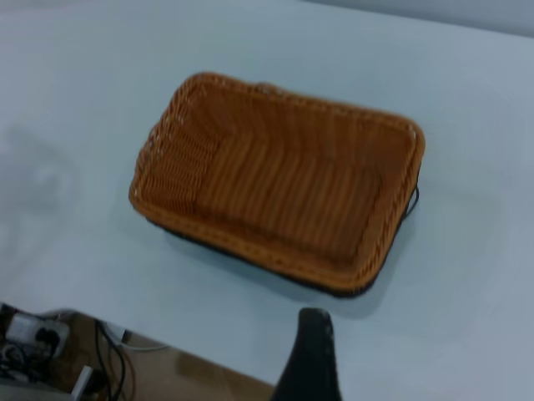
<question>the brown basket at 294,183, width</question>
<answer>Somewhere near 19.7 cm.</answer>
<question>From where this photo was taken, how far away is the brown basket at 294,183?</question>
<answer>Maybe 64.8 cm.</answer>
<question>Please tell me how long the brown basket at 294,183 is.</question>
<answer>Maybe 30.7 cm.</answer>
